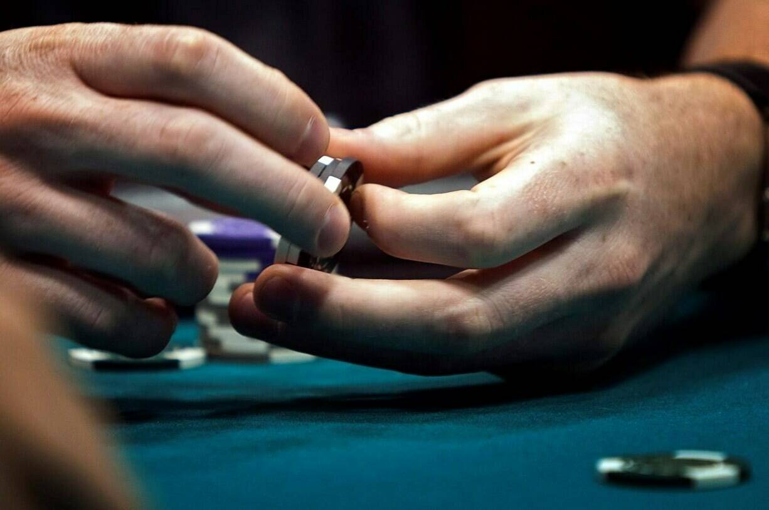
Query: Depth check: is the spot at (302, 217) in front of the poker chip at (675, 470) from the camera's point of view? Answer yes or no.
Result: no
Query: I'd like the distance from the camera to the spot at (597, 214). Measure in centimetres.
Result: approx. 47.4 cm
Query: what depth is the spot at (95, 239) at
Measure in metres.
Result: approx. 0.437 m
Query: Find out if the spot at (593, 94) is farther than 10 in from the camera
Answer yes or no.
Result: yes
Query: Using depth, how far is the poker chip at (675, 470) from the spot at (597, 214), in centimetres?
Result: approx. 13.8 cm
